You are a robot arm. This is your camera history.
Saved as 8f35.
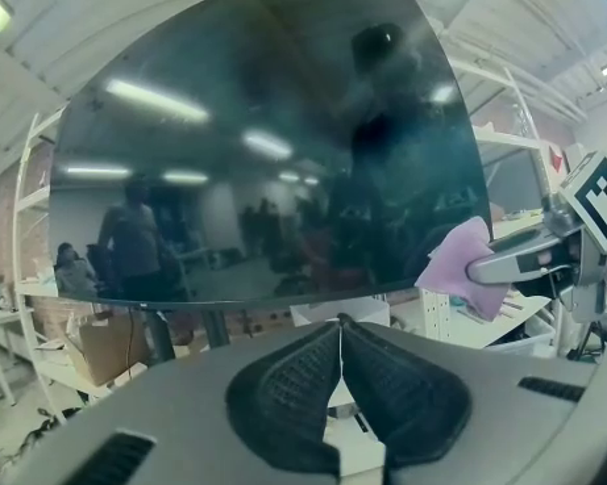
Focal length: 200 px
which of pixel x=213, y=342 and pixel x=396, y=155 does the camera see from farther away Pixel x=213, y=342.
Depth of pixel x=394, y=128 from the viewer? Approx. 25 cm.
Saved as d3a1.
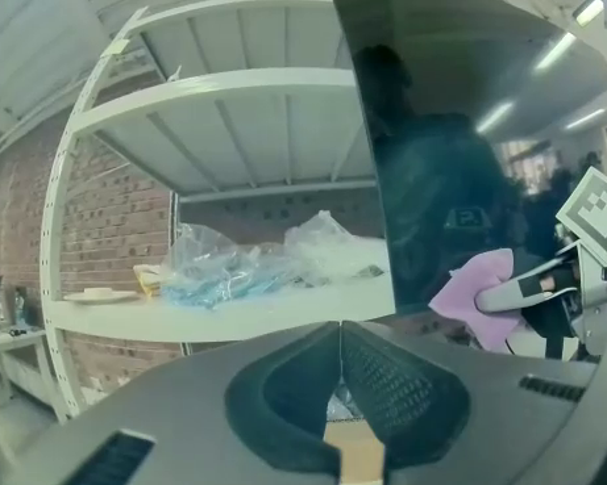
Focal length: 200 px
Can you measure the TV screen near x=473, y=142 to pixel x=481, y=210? Approx. 11 cm.
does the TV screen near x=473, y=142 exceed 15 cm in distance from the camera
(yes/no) Yes.
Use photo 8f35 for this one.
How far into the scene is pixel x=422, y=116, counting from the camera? Approx. 24 cm.
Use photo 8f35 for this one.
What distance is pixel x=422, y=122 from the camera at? Approx. 24 cm.
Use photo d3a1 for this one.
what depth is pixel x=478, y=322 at Approx. 17 cm.
